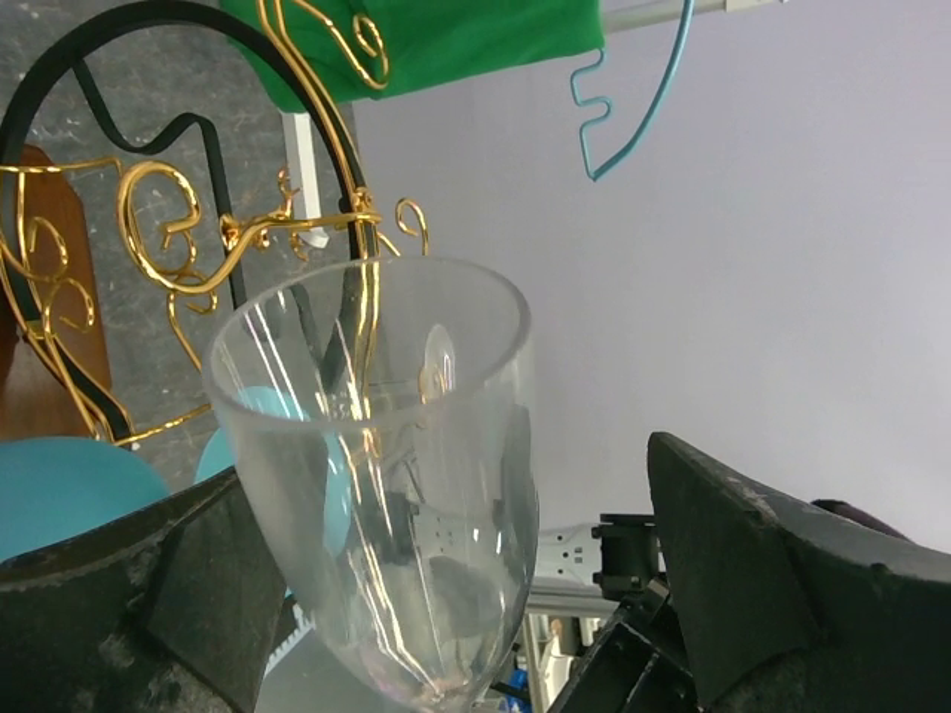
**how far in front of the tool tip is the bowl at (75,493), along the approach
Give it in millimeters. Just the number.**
29

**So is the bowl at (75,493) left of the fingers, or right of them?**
left

